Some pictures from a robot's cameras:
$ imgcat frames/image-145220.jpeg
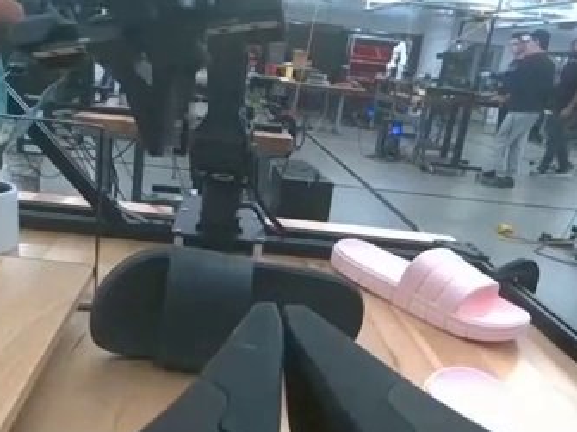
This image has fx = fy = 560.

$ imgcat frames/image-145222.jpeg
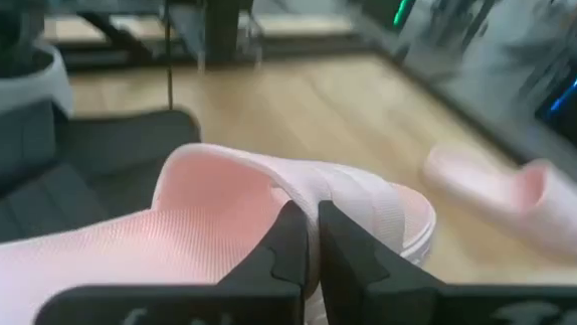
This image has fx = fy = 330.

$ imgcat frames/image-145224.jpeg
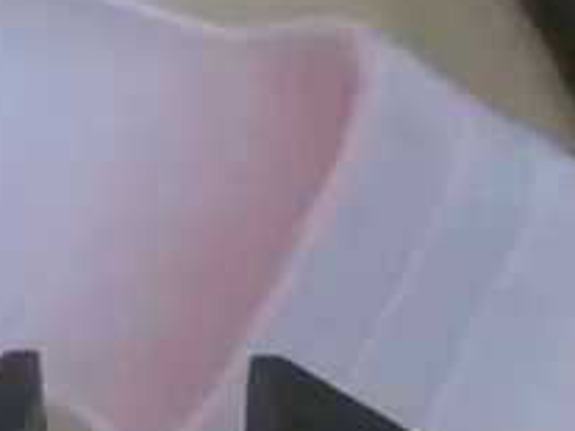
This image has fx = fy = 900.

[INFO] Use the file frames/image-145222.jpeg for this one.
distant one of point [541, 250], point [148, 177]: Point [541, 250]
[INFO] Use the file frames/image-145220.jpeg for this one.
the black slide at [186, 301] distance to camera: 0.429 m
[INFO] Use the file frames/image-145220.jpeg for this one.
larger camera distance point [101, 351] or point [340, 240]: Point [340, 240]
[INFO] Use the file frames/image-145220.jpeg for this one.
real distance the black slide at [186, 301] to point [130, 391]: 0.081 m
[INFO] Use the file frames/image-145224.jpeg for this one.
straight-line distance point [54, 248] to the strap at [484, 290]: 0.089 m
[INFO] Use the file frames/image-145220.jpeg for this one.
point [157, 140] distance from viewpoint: 0.364 m
